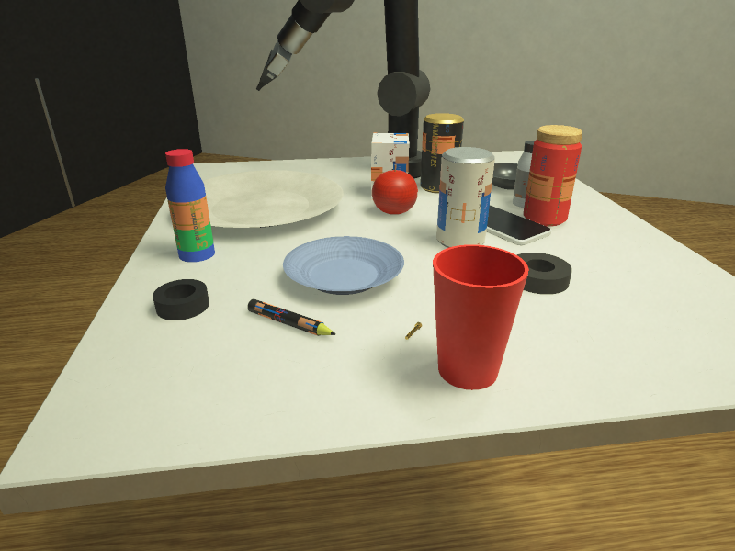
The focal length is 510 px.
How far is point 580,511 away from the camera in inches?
46.51

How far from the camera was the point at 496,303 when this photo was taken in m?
0.383

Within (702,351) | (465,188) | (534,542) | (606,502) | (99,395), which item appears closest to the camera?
(99,395)

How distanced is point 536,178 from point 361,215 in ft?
0.851

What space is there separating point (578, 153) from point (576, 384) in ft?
1.253

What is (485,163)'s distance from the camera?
620 millimetres

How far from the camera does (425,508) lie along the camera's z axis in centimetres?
119.1

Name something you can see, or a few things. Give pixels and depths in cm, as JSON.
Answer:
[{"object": "cup", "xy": [475, 311], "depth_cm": 38.7}, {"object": "plate", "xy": [343, 264], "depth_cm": 63.2}, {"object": "can", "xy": [464, 196], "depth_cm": 63.6}, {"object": "jar", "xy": [552, 174], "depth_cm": 70.5}]

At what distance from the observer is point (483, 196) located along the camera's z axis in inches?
25.29

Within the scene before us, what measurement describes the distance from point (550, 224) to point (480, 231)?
0.456 feet

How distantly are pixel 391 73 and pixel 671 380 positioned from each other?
643 mm

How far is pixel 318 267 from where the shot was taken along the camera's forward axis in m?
0.624

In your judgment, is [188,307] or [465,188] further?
[465,188]

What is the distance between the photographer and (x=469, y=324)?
1.298 ft

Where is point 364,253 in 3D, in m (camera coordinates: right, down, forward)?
(-0.004, -0.028, 0.646)

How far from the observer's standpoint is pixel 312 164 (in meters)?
1.025

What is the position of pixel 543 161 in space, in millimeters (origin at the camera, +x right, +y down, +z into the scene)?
(243, -158, 704)

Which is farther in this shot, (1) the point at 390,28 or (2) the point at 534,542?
(2) the point at 534,542
